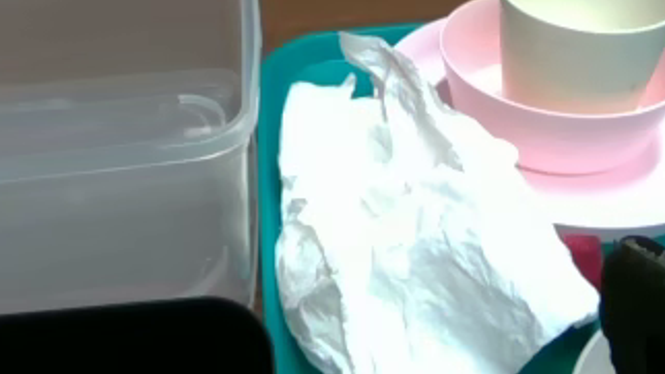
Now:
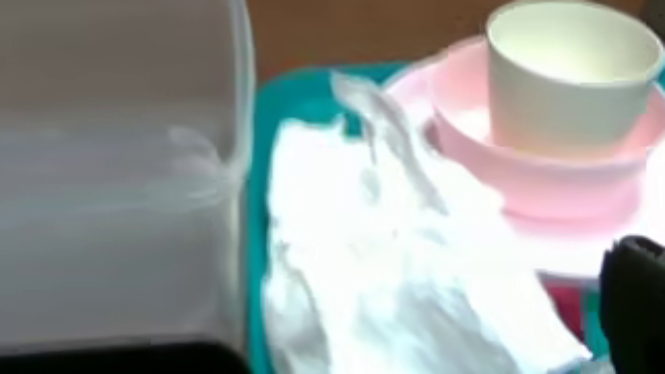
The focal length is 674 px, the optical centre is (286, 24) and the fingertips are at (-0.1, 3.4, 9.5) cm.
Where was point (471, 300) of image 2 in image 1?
[487, 255]
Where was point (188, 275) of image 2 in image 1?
[199, 237]
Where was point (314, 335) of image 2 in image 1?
[328, 292]
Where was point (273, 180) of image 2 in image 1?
[283, 141]
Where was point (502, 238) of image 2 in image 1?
[518, 193]
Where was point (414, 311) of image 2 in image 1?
[429, 266]
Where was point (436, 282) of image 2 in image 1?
[451, 236]
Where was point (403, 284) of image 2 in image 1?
[417, 239]
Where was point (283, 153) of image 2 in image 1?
[293, 113]
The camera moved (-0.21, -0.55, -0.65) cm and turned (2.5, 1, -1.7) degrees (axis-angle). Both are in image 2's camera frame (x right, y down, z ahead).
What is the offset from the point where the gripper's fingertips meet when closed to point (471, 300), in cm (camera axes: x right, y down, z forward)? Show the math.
Match in image 1: (487, 255)
Lens distortion: small
With the camera's turn undone = (487, 255) rotated by (-2.5, -1, 1.7) degrees = (470, 293)
Disparity in y = 293 − 300 = -7 px, too small to triangulate
Depth by eye ≈ 23.7 cm
Right of the camera = (x − centre x) × depth / focal length = (471 − 286) × 23.7 / 674 = 6.5 cm
Down from the camera = (y − centre y) × depth / focal length = (300 − 24) × 23.7 / 674 = 9.7 cm
From the fingertips = (right, down, depth) − fingertips = (6.5, 9.7, 23.7) − (-0.1, 3.4, 9.5) = (6.6, 6.3, 14.2) cm
If I closed now, would that point be between the fingertips? no
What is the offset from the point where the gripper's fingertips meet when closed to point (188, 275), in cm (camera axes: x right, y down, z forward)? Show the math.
Match in image 1: (199, 237)
Lens distortion: small
With the camera's turn undone = (199, 237) rotated by (-2.5, -1, 1.7) degrees = (179, 267)
Disparity in x = 179 − 188 = -9 px, too small to triangulate
Depth by eye ≈ 25.1 cm
Right of the camera = (x − centre x) × depth / focal length = (188 − 286) × 25.1 / 674 = -3.6 cm
Down from the camera = (y − centre y) × depth / focal length = (275 − 24) × 25.1 / 674 = 9.3 cm
From the fingertips = (right, down, depth) − fingertips = (-3.6, 9.3, 25.1) − (-0.1, 3.4, 9.5) = (-3.5, 5.9, 15.6) cm
If I closed now, would that point be between the fingertips? no
